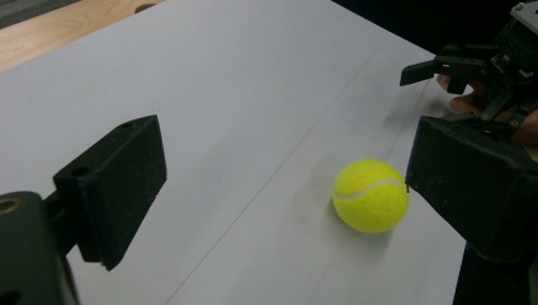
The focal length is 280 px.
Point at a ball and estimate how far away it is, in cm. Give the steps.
Position in the image: (371, 195)
Endpoints: (354, 229), (386, 164)
Span in pixels = sqrt((386 - 354)^2 + (229 - 164)^2) = 72 px
True span ≈ 6.4 cm
Distance = focal length * true span / span in pixels = 280 * 6.4 / 72 = 24.9 cm
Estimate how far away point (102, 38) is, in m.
0.344
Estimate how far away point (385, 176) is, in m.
0.232
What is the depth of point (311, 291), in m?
0.232
